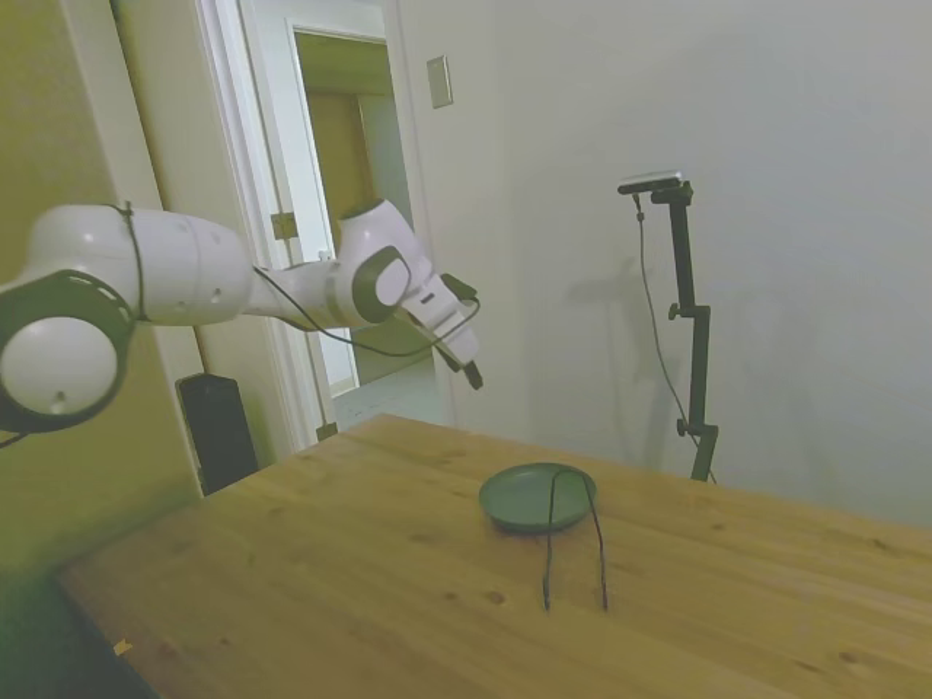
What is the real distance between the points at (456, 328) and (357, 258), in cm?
17.3
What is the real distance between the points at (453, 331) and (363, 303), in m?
0.149
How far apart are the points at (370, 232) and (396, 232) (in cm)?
4.0
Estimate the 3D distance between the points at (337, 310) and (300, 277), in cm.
8.6
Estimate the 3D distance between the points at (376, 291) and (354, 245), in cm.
7.4
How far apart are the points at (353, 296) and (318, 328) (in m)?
0.104
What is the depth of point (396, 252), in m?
0.761
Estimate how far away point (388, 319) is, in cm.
75.2
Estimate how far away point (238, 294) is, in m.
0.567
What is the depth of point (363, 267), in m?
0.726
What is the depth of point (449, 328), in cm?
81.3
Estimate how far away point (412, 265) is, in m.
0.802
